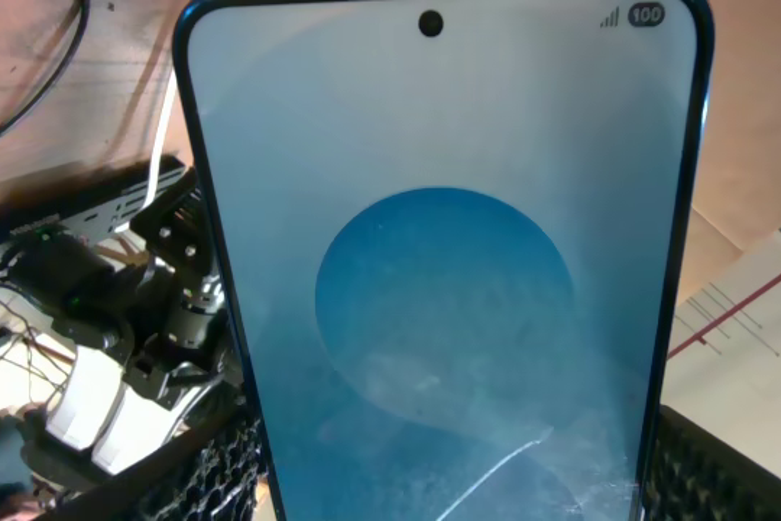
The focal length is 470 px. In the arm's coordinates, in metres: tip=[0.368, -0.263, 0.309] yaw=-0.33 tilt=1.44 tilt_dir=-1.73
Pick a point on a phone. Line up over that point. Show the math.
Phone: at (443, 290)
Where the gripper would land: (448, 427)
Gap right in the image: about 0.024 m
Gap up in the image: about 0.006 m
Image right, in the arm's axes = (cos(yaw), sin(yaw)) = (cos(-0.33), sin(-0.33)) = (0.946, -0.324)
Image up, in the arm's axes = (-sin(yaw), cos(yaw)) = (0.324, 0.946)
Move = gap right * image right + gap up * image up = 0.024 * (0.946, -0.324) + 0.006 * (0.324, 0.946) = (0.025, -0.002) m
New position = tip + move = (0.368, -0.263) + (0.025, -0.002) = (0.393, -0.265) m
Distance to move = sqrt(0.025^2 + (-0.002)^2) = 0.025 m
Lined up already (within 0.02 m)? 0.025 >= 0.02, so no
